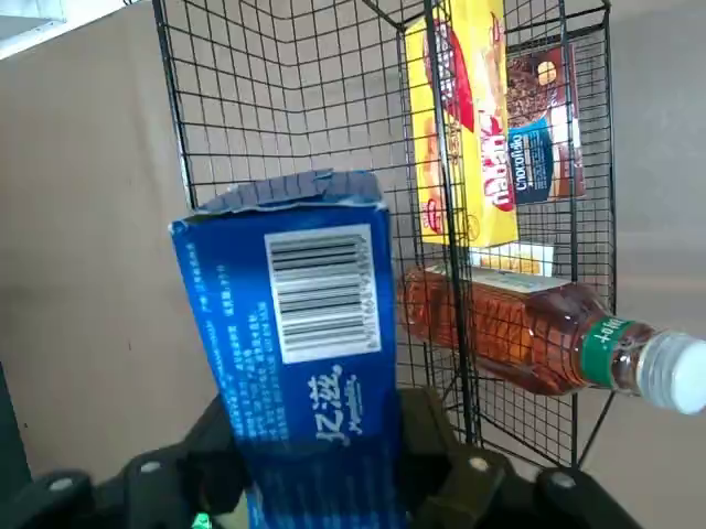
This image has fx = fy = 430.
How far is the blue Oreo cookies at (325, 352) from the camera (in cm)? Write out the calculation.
True span: about 4.3 cm
Opposite edges: (208, 359), (395, 348)
Apparent span = sqrt((395 - 208)^2 + (359 - 348)^2) = 187 px
Depth = focal length * true span / apparent span = 430 * 4.3 / 187 = 9.9 cm
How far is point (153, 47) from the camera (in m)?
0.736
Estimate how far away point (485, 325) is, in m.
0.302
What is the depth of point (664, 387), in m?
0.212
